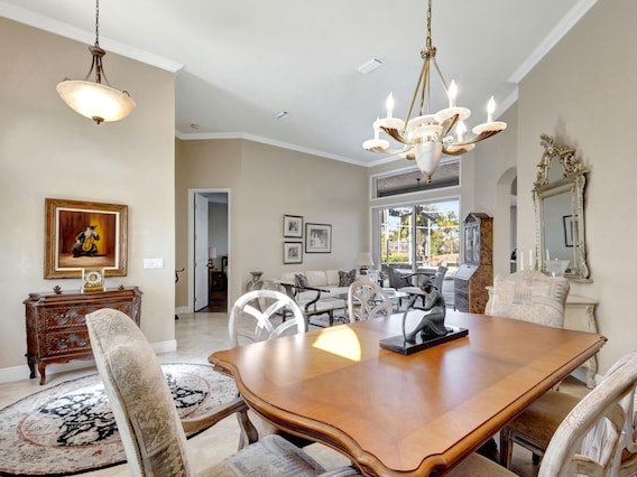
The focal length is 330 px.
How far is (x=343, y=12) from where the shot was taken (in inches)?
116

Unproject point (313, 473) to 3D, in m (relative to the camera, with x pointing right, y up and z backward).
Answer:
(-0.02, -0.80, -1.11)

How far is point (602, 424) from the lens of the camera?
883 millimetres

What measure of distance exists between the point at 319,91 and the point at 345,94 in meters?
0.38

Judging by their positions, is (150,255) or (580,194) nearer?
(580,194)

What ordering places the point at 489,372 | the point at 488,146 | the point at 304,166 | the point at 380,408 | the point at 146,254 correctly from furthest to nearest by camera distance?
the point at 304,166
the point at 488,146
the point at 146,254
the point at 489,372
the point at 380,408

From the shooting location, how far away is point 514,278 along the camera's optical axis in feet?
7.74

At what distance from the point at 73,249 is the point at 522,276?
4.04m

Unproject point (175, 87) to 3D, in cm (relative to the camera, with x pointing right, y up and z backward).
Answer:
(-193, 204, -447)

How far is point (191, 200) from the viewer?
6.19 metres

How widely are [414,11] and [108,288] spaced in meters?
4.03

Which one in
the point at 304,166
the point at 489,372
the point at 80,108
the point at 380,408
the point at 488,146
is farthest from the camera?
the point at 304,166

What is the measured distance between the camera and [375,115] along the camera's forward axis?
17.1 feet

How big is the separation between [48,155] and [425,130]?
3489mm

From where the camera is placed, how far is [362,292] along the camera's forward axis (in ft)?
8.70

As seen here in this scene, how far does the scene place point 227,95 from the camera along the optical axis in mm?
4639

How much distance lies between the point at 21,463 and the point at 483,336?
271 centimetres

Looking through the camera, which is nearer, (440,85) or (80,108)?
(80,108)

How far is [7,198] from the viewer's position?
9.95 feet

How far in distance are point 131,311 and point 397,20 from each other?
380 cm

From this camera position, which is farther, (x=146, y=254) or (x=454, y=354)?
(x=146, y=254)

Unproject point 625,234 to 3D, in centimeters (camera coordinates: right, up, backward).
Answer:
(235, 3, -245)

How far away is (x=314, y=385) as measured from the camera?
114 centimetres
